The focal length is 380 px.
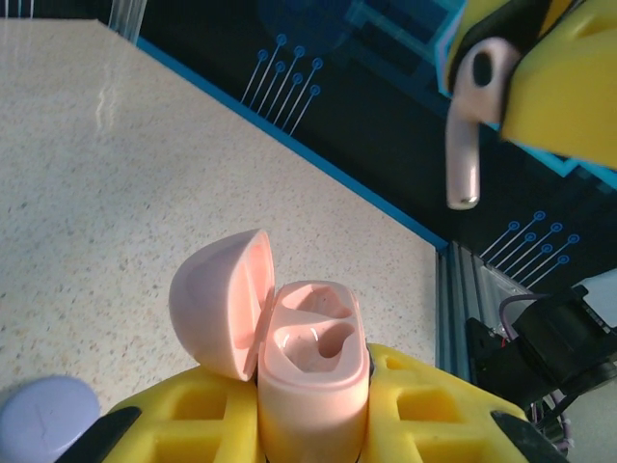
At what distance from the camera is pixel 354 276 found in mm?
473

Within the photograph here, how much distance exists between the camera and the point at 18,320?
248mm

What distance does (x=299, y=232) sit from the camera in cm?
48.1

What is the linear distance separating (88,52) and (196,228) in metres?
0.363

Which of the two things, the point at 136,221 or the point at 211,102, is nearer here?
the point at 136,221

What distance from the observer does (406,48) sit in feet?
1.938

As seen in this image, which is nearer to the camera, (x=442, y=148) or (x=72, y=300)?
(x=72, y=300)

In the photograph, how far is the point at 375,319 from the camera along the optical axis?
17.00 inches

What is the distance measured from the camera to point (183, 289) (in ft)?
0.216

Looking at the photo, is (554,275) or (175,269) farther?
(554,275)

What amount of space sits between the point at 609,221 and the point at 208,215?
642mm

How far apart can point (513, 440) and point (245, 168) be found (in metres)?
0.505

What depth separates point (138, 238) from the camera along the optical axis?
347 millimetres

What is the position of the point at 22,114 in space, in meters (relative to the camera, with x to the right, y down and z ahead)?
(-0.299, -0.122, 0.388)

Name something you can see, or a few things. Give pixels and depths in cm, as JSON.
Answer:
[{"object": "lid", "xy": [220, 301], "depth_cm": 6.1}, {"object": "pink earbud", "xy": [469, 121], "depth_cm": 7.4}]

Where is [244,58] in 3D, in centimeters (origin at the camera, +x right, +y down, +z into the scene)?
(-11.5, -30.9, 66.9)

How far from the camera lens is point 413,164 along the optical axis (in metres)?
0.669

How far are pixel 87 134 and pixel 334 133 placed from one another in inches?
15.92
